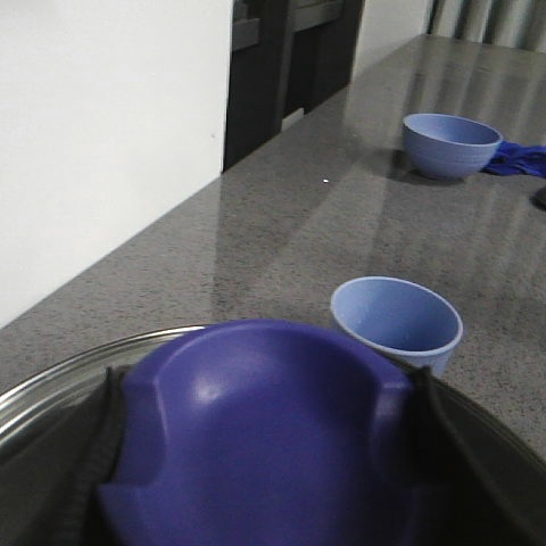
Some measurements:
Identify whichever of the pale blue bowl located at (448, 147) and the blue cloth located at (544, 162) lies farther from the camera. the blue cloth
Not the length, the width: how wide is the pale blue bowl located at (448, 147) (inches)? approx. 5.1 inches
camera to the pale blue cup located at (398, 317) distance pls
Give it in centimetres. approx. 40.2 centimetres
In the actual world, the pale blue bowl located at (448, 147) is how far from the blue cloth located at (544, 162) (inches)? approx. 8.9 inches
